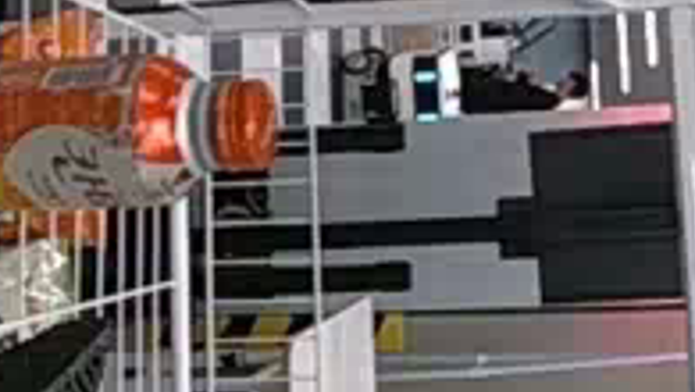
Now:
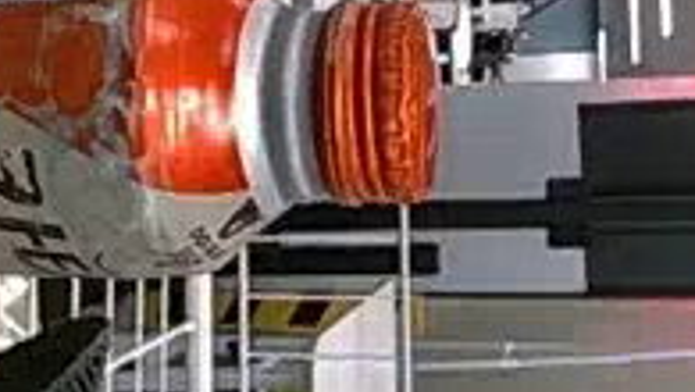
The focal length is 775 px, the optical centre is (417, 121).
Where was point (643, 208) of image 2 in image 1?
[582, 221]
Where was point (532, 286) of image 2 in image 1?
[494, 298]
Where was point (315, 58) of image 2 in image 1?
[211, 108]
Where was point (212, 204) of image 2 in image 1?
[168, 169]
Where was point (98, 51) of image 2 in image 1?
[120, 105]
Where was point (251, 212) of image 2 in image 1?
[186, 173]
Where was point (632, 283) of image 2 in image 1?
[579, 289]
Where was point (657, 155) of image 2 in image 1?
[597, 174]
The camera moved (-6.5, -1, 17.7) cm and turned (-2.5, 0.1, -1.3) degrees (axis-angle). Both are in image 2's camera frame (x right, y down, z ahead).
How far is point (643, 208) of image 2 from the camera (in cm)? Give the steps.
Match in image 1: (582, 221)
Lens distortion: small
Corrected for the turn = (582, 221) rotated by (2.5, -0.1, 1.3) degrees = (578, 190)
Shift in x = 578 − 643 = -65 px
Pixels from centre = 578 − 417 = 161 px
Depth = (focal length × move right − pixels from centre × move ahead) / shift = (775 × (-6.5) − 161 × 17.7) / (-65) = (-5037.5 − 2849.7) / (-65) = -7887.2 / (-65) = 121.3 cm
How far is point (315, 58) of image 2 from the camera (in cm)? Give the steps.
Match in image 1: (211, 108)
Lens distortion: small
Corrected for the turn = (211, 108) rotated by (2.5, -0.1, 1.3) degrees = (210, 69)
Shift in x = 210 − 315 = -105 px
Pixels from centre = 210 − 417 = -207 px
Depth = (focal length × move right − pixels from centre × move ahead) / shift = (775 × (-6.5) − (-207) × 17.7) / (-105) = (-5037.5 − (-3663.9)) / (-105) = -1373.6 / (-105) = 13.1 cm
